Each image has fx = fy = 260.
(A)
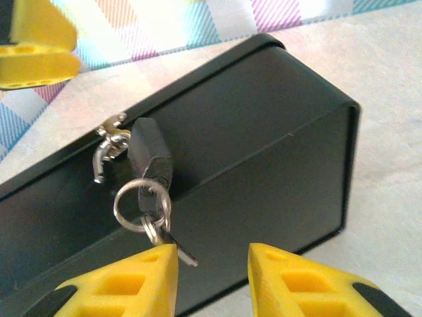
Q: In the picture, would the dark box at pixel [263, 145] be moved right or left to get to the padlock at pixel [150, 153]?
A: left
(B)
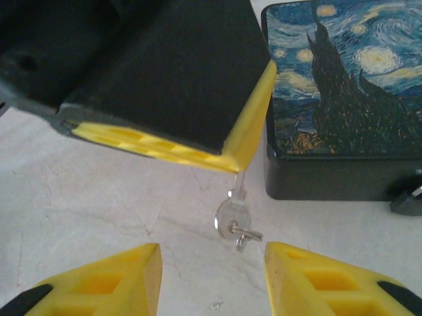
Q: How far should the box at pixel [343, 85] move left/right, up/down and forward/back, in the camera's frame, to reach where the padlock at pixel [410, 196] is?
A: right by 5.0 cm / down by 8.4 cm / back by 0.1 cm
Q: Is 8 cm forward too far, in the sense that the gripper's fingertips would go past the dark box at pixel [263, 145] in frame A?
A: yes
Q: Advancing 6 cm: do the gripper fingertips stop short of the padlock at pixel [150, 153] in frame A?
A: no
